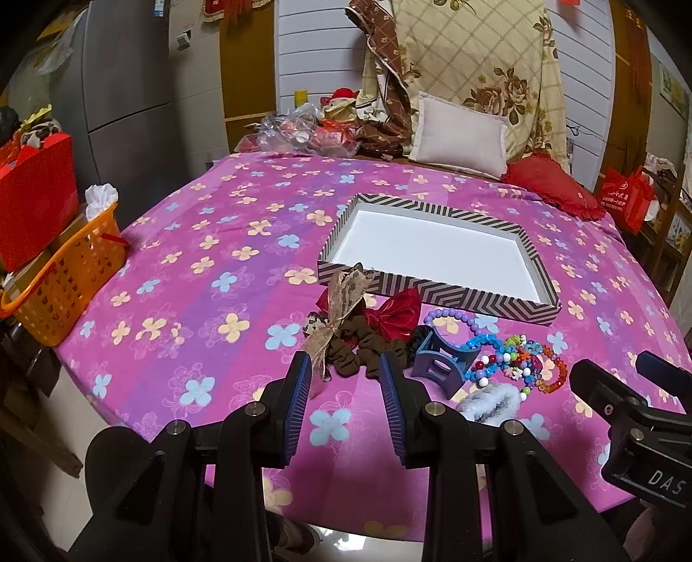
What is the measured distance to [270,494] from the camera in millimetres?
161

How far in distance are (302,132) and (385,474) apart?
43.39 inches

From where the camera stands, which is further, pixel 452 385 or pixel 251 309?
pixel 251 309

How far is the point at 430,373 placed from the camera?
23.1 centimetres

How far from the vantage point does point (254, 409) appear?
2.96 inches

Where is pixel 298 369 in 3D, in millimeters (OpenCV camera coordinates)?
(-19, 31, 102)

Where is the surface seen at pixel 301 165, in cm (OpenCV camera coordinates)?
(-13.8, -38.6, 74.8)

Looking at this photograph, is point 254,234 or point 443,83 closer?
point 254,234

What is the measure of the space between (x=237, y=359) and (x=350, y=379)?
0.121 m

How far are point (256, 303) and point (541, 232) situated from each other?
2.004 ft

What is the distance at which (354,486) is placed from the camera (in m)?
0.170

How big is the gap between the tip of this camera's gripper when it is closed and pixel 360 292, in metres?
0.126

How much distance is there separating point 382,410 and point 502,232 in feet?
1.338

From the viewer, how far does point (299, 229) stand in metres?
0.444

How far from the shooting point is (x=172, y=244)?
16.81 inches

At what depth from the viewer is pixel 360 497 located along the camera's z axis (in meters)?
0.163

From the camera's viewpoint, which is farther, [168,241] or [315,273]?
[168,241]

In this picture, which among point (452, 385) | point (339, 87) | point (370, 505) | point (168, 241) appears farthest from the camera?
point (339, 87)

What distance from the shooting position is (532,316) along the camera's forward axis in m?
0.283

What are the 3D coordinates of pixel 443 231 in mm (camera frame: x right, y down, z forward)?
(174, -107, 450)

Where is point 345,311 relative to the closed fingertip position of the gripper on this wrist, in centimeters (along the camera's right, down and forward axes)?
(-0.1, -1.6, 11.6)

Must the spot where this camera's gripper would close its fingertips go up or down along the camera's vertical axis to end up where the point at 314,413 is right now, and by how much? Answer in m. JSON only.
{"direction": "down", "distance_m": 0.075}

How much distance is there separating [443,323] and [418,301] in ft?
0.173

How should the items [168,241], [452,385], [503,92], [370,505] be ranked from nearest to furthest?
[370,505], [452,385], [168,241], [503,92]

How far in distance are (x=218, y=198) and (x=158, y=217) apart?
167 mm

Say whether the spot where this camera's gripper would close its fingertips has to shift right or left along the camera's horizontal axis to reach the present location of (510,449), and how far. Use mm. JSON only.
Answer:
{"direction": "right", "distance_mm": 46}

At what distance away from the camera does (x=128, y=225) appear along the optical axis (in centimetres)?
90.8
